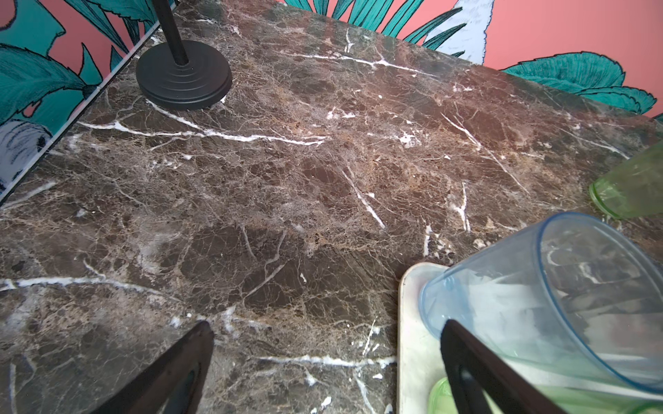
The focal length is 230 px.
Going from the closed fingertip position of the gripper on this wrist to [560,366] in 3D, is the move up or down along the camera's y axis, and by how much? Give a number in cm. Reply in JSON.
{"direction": "down", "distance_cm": 2.9}

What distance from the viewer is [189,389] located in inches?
3.21

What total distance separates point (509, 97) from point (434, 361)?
0.460m

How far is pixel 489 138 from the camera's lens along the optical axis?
14.87 inches

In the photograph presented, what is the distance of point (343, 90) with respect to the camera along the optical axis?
1.200 feet

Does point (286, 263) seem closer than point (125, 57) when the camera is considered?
Yes

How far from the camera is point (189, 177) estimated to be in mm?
260

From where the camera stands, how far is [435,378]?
214 millimetres

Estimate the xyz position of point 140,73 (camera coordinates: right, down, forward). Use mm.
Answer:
(-230, -147, 291)

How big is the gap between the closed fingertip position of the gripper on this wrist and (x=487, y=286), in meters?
0.124

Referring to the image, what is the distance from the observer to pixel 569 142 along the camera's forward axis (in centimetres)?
41.1

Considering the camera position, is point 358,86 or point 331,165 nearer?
point 331,165

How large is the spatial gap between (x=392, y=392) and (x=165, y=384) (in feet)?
0.674

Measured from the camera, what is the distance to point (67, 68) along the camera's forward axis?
300mm

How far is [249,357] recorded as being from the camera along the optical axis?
200 millimetres

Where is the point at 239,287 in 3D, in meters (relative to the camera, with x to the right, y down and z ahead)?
(-0.080, 0.078, 0.221)

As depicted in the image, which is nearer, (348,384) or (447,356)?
(447,356)

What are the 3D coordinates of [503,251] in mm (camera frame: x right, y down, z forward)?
(114, 31, 148)

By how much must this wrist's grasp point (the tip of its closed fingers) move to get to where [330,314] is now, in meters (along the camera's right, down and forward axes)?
(0.007, 0.053, 0.131)

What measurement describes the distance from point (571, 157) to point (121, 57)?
75.8 cm

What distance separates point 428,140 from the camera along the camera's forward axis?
0.351 metres

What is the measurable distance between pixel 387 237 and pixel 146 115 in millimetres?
320

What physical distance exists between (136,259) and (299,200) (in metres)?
0.164

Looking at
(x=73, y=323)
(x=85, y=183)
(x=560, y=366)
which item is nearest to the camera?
(x=560, y=366)

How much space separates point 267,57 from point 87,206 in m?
0.295

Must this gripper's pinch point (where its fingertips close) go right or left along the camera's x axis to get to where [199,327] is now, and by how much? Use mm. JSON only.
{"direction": "left", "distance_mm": 47}

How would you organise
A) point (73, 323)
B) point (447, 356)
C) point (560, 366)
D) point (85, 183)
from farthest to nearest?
point (85, 183)
point (73, 323)
point (560, 366)
point (447, 356)
